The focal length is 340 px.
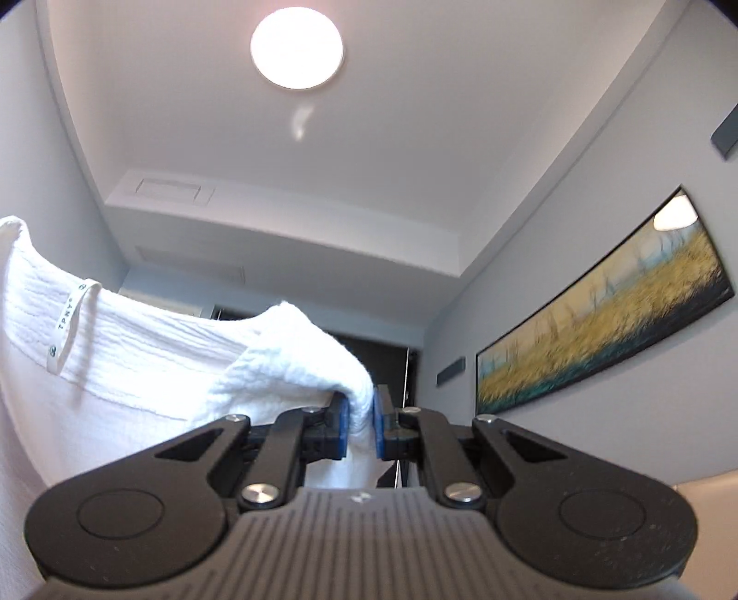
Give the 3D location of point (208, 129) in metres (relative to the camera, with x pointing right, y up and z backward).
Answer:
(-0.971, 1.141, -1.803)

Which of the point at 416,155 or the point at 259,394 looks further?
the point at 416,155

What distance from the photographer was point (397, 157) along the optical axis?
1938 mm

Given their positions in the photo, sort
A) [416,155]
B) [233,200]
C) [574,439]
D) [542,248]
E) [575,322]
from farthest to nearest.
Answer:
[233,200] > [416,155] > [542,248] > [575,322] > [574,439]

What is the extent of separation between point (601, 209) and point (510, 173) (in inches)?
29.96

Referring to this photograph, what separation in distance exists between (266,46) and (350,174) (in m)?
0.991

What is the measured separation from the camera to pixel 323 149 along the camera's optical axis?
192.9 centimetres

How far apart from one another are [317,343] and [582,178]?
1655 mm

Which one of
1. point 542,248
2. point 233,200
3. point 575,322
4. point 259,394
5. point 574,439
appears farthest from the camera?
point 233,200

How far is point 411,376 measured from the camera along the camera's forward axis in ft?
9.691

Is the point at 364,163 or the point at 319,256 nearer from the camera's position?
the point at 364,163

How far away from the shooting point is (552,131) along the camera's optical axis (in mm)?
1366

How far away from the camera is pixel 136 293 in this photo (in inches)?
103.12

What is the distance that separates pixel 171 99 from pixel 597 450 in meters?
2.739

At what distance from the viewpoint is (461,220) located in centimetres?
234.0

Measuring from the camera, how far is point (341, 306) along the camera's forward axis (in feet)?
9.611

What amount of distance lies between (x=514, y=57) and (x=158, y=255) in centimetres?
285.5

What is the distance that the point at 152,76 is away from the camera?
1410mm

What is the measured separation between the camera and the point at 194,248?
93.32 inches

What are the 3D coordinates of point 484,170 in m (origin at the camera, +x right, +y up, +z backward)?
(0.750, 0.866, -1.920)

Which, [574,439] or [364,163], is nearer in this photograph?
[574,439]

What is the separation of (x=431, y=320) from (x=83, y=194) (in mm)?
2999

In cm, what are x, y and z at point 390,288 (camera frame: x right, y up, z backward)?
(20.9, 17.0, -259.0)
